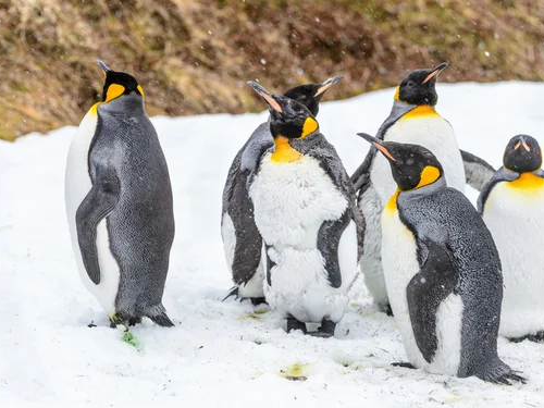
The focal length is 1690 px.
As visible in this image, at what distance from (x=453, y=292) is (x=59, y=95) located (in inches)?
445

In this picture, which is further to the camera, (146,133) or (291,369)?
(146,133)

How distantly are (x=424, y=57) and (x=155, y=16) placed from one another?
163 inches

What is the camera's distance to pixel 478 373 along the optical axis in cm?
729

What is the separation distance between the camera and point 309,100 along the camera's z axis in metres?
10.5

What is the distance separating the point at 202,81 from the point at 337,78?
8812 mm

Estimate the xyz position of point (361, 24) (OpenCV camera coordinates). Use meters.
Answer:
(1.18, -2.35, 22.09)

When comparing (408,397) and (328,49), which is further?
(328,49)

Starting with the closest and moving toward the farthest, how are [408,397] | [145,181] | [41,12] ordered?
[408,397]
[145,181]
[41,12]

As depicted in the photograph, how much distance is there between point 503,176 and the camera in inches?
358

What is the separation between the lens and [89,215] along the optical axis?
26.6ft

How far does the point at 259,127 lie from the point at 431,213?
3331 mm

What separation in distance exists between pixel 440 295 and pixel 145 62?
12510 mm

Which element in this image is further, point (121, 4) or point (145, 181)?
point (121, 4)

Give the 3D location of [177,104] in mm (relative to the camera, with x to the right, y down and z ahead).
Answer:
(-1058, -1113, 18961)

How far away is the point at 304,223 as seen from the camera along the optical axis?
8.79m

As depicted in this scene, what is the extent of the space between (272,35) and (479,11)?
3.63 m

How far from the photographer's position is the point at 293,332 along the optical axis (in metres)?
8.91

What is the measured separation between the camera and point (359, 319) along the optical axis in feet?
32.6

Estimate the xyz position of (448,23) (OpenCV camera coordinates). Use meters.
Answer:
(2.40, -2.45, 22.84)

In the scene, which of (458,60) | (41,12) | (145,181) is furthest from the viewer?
(458,60)

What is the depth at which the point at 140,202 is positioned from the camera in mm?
8481

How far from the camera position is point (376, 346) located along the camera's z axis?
8.54 meters
